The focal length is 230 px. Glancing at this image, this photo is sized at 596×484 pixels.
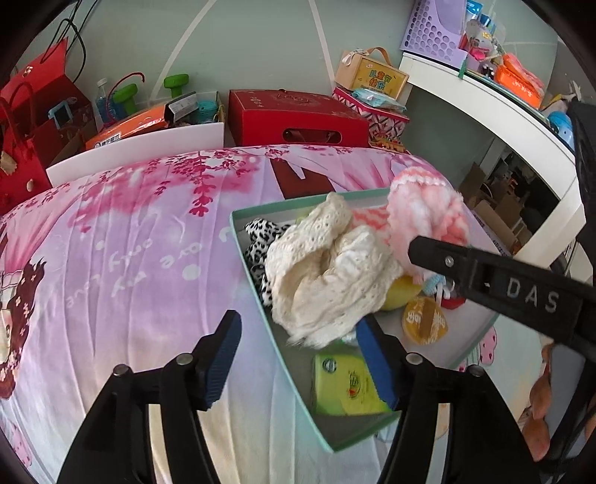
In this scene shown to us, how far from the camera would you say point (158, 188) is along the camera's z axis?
271 millimetres

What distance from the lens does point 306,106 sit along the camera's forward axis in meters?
0.48

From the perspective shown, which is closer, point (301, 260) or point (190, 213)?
point (301, 260)

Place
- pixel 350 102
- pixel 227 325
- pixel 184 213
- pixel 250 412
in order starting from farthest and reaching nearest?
1. pixel 350 102
2. pixel 184 213
3. pixel 250 412
4. pixel 227 325

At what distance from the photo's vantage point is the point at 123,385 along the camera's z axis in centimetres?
5.2

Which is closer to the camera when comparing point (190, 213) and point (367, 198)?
point (190, 213)

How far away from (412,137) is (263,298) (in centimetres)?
113.2

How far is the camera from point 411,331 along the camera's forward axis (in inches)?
7.32

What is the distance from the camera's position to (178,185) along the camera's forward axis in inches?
11.05

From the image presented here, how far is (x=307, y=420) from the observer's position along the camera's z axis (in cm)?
14.4

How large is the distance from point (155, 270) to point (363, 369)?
0.21 m

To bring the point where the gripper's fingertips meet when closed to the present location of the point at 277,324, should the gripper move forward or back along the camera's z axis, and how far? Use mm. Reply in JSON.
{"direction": "forward", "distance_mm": 57}

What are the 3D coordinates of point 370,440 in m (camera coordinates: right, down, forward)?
(0.061, 0.153, 0.136)

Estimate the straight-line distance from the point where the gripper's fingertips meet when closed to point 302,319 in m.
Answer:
0.02

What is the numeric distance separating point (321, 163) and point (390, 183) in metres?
0.13

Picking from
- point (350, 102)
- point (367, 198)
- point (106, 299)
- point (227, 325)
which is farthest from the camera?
point (350, 102)

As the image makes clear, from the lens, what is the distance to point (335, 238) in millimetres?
151

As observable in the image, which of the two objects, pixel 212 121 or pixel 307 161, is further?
pixel 212 121

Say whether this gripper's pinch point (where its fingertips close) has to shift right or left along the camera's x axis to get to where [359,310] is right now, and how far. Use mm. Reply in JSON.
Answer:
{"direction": "right", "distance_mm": 40}

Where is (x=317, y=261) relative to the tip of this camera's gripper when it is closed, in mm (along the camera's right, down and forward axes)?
(13, -31, 19)

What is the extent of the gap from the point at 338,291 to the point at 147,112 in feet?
1.49

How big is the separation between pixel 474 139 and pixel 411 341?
5.239 feet

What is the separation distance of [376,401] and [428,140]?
125.3cm

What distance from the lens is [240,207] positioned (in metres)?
0.27

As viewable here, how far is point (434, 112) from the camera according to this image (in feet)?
2.65

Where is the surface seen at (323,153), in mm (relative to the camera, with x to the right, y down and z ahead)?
(50, -191, 395)

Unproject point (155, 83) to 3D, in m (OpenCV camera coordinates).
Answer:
(-0.408, -0.498, 0.421)
